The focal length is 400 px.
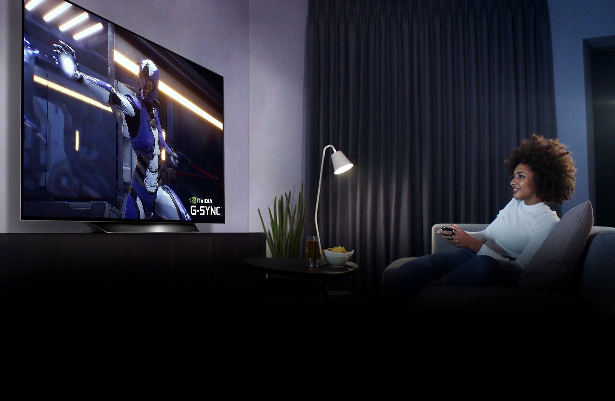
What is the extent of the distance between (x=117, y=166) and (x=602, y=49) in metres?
3.96

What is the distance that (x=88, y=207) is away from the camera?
1.94 meters

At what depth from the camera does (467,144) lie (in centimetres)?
342

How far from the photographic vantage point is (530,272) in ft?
4.14

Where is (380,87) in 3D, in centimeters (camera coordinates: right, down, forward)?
(66, -102, 358)

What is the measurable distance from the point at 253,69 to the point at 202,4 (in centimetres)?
78

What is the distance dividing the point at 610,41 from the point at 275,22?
2.93 m

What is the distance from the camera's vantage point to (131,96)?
221 cm

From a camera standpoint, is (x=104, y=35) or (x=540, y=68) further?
(x=540, y=68)

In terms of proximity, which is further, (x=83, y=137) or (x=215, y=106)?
(x=215, y=106)

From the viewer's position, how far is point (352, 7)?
3.70 m

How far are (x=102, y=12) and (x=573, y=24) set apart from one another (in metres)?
3.60

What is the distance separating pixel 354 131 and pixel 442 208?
1035 millimetres

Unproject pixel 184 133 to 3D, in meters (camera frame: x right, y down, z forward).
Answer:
(-0.81, -0.44, 2.61)

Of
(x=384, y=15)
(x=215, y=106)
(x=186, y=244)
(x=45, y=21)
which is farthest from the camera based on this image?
(x=384, y=15)

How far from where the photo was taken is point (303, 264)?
211 centimetres

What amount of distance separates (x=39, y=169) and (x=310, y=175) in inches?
90.0

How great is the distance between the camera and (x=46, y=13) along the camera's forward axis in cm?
179

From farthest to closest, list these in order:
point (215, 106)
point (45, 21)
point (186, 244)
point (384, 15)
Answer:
point (384, 15) → point (215, 106) → point (186, 244) → point (45, 21)

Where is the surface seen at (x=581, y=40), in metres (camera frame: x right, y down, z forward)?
(2.29, -1.34, 3.32)

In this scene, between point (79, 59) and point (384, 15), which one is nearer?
point (79, 59)

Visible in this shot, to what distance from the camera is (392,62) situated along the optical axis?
358 cm

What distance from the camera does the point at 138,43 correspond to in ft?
7.54
